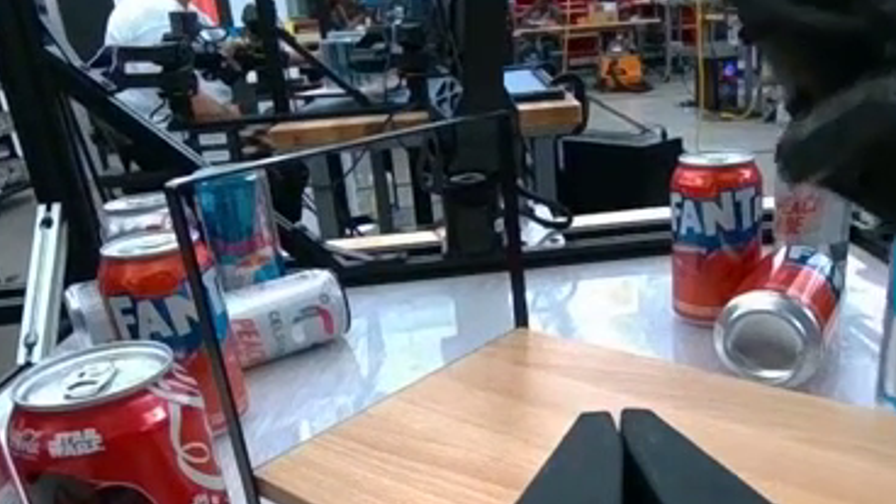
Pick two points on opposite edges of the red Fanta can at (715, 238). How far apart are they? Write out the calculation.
Real size ≈ 6.4 cm
Edges: (673, 238), (760, 238)
Apparent size = 760 − 673 = 87 px
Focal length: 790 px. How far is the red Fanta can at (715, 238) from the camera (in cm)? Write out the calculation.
Depth = focal length × real size ÷ apparent size = 790 × 6.4 ÷ 87 = 58.1 cm
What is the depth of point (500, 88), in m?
0.675
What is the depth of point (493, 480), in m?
0.339
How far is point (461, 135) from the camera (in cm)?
69.9
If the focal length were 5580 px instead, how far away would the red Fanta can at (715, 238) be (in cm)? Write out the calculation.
Depth = focal length × real size ÷ apparent size = 5580 × 6.4 ÷ 87 = 410.5 cm
